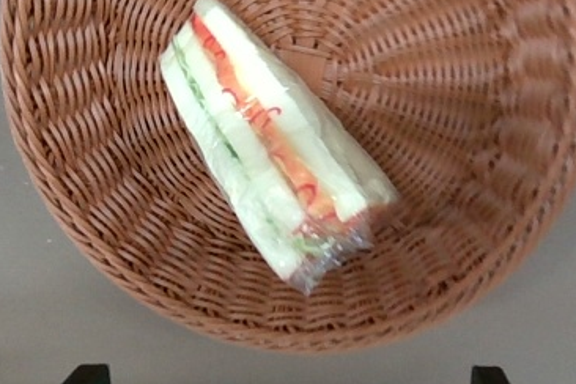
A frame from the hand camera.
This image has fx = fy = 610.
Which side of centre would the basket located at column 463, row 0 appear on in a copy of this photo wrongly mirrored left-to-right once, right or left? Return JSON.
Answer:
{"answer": "left"}
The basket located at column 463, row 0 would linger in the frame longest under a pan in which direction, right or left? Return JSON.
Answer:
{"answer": "right"}
